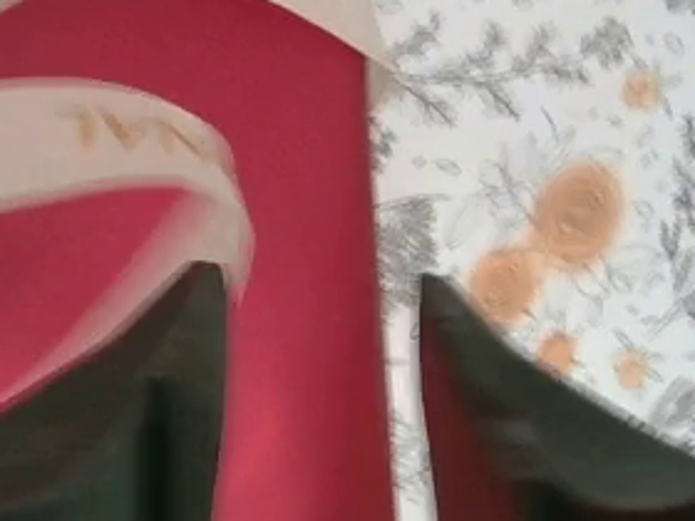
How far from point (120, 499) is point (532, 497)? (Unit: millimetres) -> 32 mm
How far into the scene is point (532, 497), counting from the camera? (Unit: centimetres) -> 7.0 cm
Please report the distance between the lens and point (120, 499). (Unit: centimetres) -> 7.9 cm
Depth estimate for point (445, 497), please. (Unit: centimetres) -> 11.7 cm
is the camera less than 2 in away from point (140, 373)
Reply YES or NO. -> NO
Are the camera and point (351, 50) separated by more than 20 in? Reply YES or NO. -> NO
